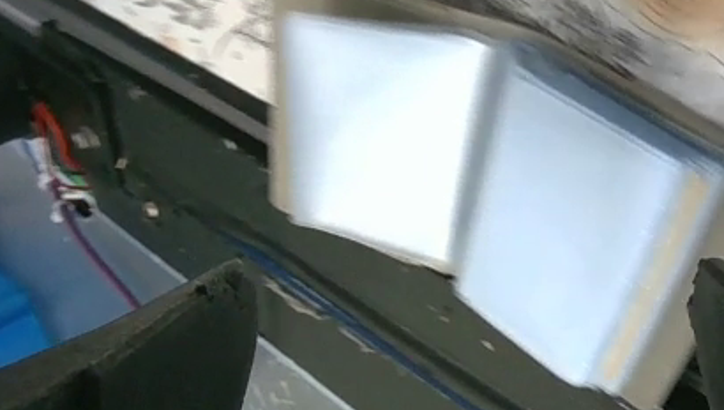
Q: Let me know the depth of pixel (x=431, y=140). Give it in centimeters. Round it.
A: 24
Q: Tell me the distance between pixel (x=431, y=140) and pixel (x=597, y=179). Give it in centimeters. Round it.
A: 6
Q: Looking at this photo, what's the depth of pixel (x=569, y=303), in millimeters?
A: 225
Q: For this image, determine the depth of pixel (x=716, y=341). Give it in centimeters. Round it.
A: 13
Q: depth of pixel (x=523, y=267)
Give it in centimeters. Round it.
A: 23
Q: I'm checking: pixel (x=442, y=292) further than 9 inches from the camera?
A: Yes.
